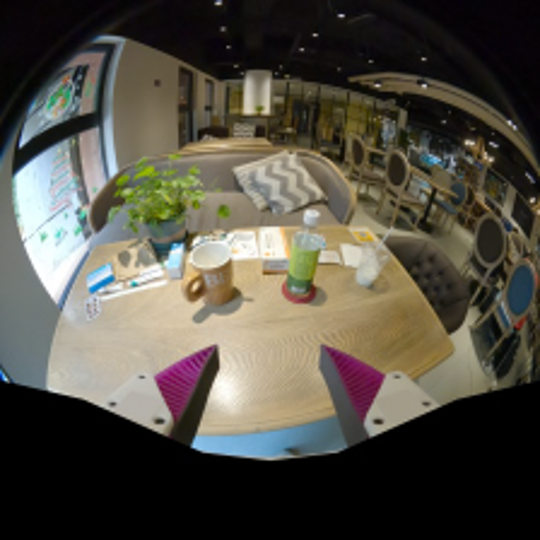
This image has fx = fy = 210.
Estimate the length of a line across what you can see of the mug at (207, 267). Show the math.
Actual size: about 13.6 cm
Opposite edges: (207, 242), (207, 302)
Apparent size = 302 - 242 = 60 px
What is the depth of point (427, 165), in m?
4.388
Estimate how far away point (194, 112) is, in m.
3.227
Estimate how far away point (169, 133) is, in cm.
237.5
